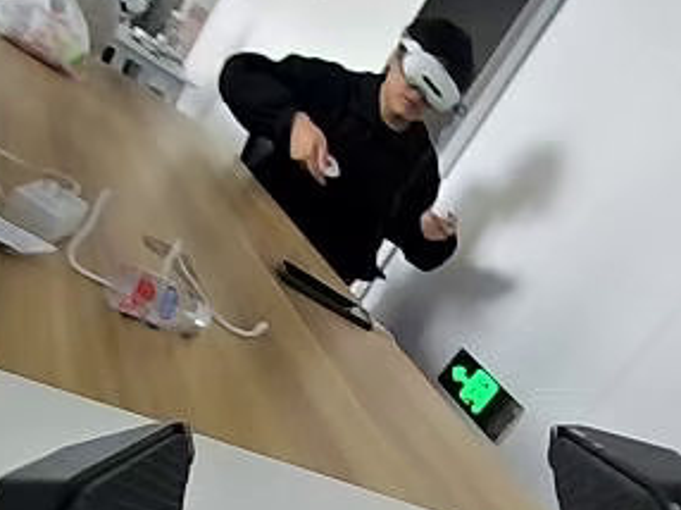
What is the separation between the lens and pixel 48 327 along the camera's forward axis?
500mm

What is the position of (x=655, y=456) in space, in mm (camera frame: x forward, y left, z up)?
(77, -36, -22)

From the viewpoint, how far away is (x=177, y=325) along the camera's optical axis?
61.0 centimetres

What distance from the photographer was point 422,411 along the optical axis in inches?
33.06

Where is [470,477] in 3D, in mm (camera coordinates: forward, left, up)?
(722, -136, -231)

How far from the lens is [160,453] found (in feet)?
0.302

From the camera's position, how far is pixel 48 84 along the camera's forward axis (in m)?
1.229

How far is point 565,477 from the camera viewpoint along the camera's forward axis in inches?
3.59

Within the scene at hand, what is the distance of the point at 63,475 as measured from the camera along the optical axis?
0.238 feet

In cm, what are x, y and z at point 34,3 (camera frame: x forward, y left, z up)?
(139.3, 51.7, 41.2)

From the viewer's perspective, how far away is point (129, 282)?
2.061 feet

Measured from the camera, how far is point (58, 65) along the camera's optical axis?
1380 millimetres
